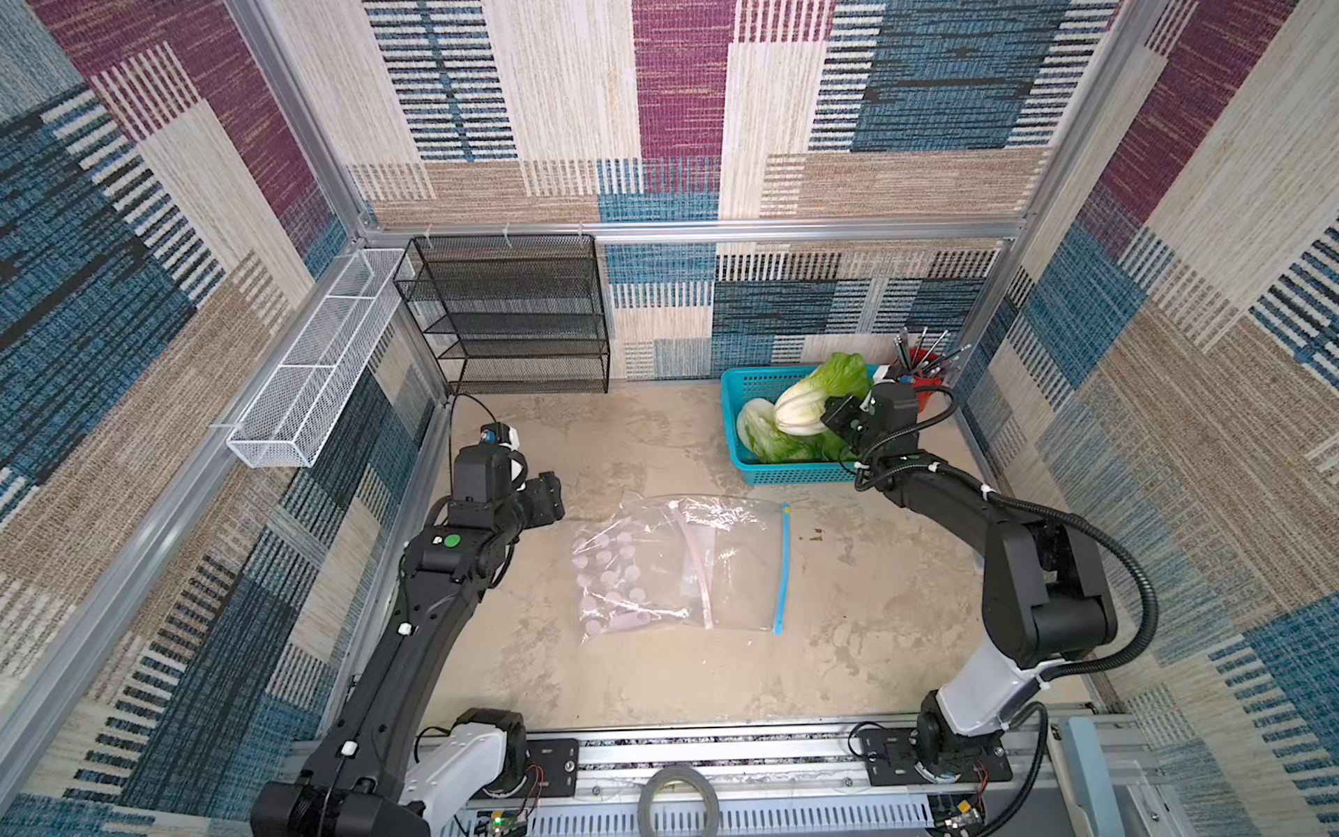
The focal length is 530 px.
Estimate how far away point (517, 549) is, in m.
0.682
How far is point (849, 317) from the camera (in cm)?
115.0
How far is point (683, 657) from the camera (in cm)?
84.0
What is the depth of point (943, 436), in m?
1.138
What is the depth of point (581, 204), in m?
0.930
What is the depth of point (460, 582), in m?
0.505
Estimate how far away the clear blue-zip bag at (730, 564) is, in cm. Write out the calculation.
Actual span ≈ 24.5 cm
Opposite edges: (728, 630), (733, 497)
Span in the image = sqrt((733 - 728)^2 + (630 - 497)^2) = 133 px
Depth = focal length * actual span / span in the image = 530 * 24.5 / 133 = 97.6 cm
